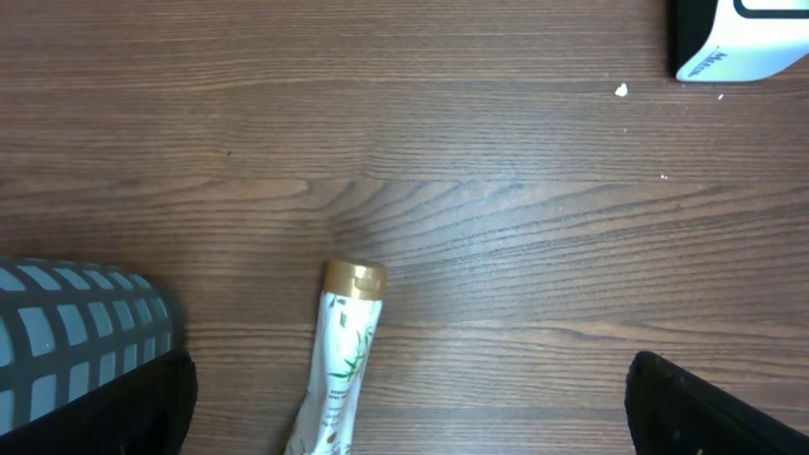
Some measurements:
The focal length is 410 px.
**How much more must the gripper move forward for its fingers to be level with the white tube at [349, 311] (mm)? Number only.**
172

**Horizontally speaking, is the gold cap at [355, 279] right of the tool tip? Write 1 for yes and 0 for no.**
0

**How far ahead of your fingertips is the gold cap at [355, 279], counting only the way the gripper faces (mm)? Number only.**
184

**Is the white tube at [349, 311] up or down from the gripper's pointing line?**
down

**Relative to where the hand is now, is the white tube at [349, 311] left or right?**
left

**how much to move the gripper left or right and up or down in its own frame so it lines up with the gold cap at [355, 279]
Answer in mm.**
37 to the left, 94 down

